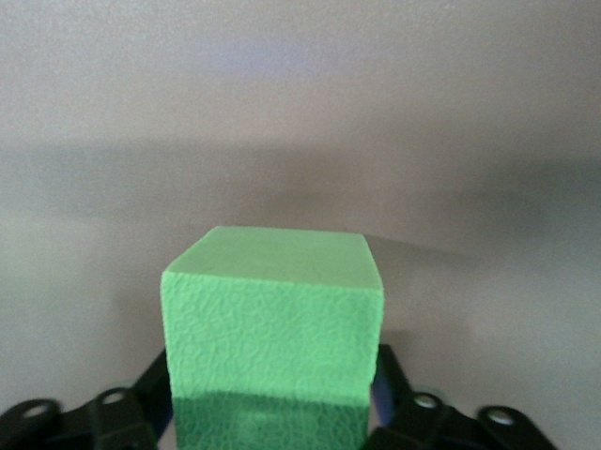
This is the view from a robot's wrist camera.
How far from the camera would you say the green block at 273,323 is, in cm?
9.9

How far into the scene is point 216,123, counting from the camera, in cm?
13.7

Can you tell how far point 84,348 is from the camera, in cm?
18.8

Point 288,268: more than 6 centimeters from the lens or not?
Yes

